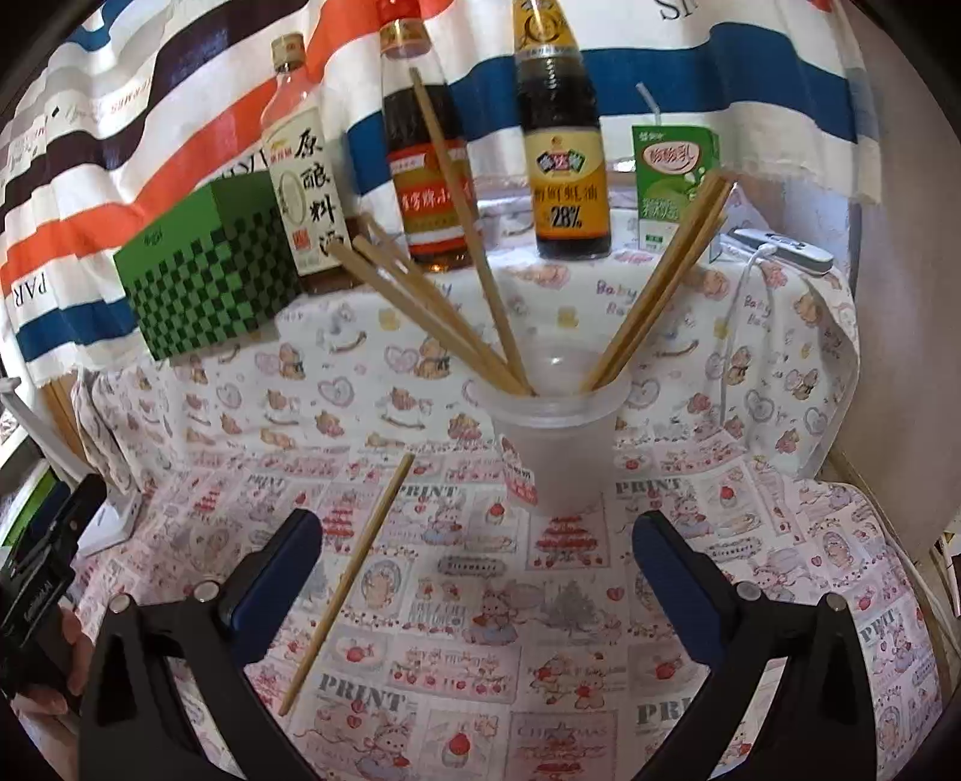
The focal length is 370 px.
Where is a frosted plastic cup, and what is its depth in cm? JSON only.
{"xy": [555, 437], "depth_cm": 19.5}
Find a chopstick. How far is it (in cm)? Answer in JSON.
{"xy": [368, 535], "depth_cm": 25.1}
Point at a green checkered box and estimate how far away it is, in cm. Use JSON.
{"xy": [211, 270], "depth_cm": 22.0}
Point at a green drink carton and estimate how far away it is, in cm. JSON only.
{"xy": [676, 155], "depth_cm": 19.4}
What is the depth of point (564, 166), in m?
0.205
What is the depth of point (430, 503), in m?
0.273
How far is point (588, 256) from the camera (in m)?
0.244
